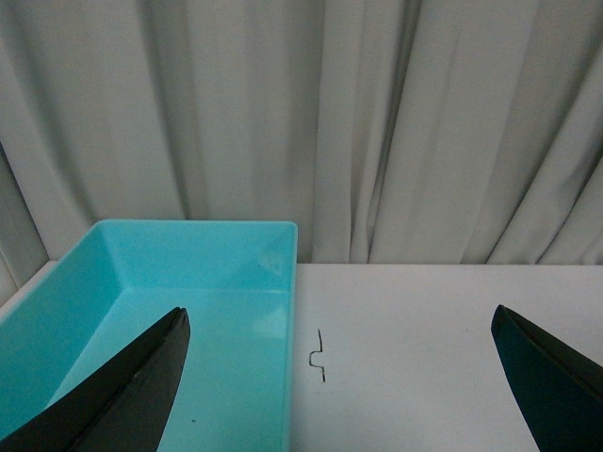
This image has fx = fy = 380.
Operator: The blue bin near (217,282) — depth? Roughly is fine.
Robot: I'd say 491 millimeters.
Operator: Which lies at the greater depth: the surface at (400,109) or the surface at (379,301)?
Robot: The surface at (379,301) is the more distant one.
Operator: Depth estimate for the surface at (93,250), please. Roughly is fine.
Robot: 434 millimeters.
Operator: How far away does the surface at (80,57) sit from the point where this was shot? Roughly is fine.
Robot: I'd estimate 394 millimeters.
Operator: Which of the surface at (122,402) and the surface at (212,79) is the camera farther from?
Robot: Looks like the surface at (212,79).
